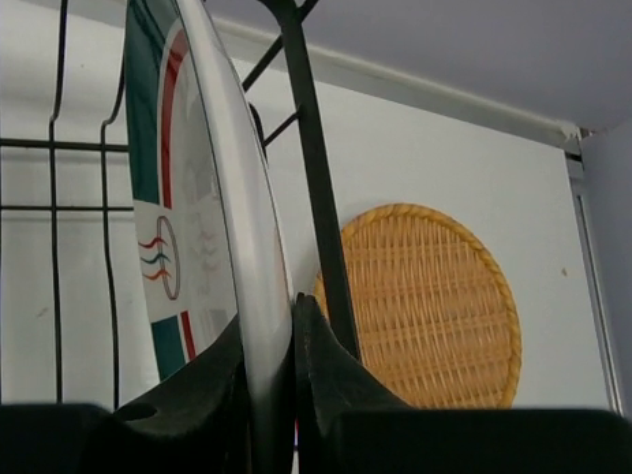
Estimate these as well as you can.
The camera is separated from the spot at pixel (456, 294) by 0.399 m.
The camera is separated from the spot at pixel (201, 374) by 0.090 m.
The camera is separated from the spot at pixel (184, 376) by 0.090 m.
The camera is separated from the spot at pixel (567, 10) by 0.409 m.
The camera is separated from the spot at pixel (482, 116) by 0.504 m.
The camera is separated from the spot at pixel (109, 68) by 0.339 m.
